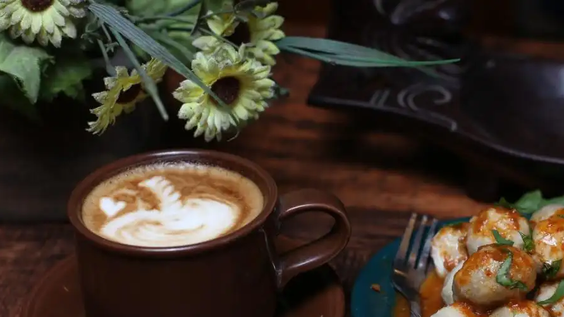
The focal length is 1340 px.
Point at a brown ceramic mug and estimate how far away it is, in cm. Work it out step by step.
Pixel: (196, 276)
Endpoints: (86, 310), (346, 220)
Size in pixels = √((346 - 86)² + (310 - 220)²) = 275 px
True size ≈ 10.7 cm
Distance from the camera = focal length · true size / size in pixels = 1340 · 10.7 / 275 = 52.1 cm
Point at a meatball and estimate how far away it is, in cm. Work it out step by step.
Pixel: (485, 276)
Endpoints: (453, 288), (540, 263)
Size in pixels = √((540 - 453)² + (288 - 263)²) = 91 px
True size ≈ 3.6 cm
Distance from the camera = focal length · true size / size in pixels = 1340 · 3.6 / 91 = 53.0 cm
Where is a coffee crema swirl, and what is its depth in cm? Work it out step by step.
Pixel: (171, 205)
Endpoints: (82, 213), (262, 198)
Size in pixels = √((262 - 82)² + (213 - 198)²) = 181 px
True size ≈ 7.3 cm
Distance from the camera = focal length · true size / size in pixels = 1340 · 7.3 / 181 = 54.0 cm
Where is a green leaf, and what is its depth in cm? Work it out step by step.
Pixel: (348, 52)
Endpoints: (275, 43), (456, 61)
Size in pixels = √((456 - 275)² + (61 - 43)²) = 182 px
True size ≈ 8.4 cm
Distance from the camera = focal length · true size / size in pixels = 1340 · 8.4 / 182 = 61.8 cm
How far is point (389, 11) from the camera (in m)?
0.734
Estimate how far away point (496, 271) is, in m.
0.527
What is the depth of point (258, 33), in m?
0.598
